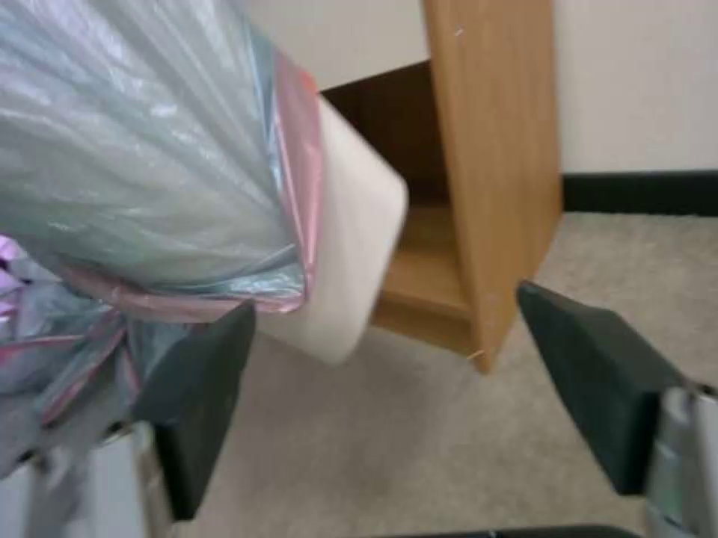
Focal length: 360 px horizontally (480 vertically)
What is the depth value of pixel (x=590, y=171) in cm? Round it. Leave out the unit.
63
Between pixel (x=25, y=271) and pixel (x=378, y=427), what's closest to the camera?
pixel (x=378, y=427)
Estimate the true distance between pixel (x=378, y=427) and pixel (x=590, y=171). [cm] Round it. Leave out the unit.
50
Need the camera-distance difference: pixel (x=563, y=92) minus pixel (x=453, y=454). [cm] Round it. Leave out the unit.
21
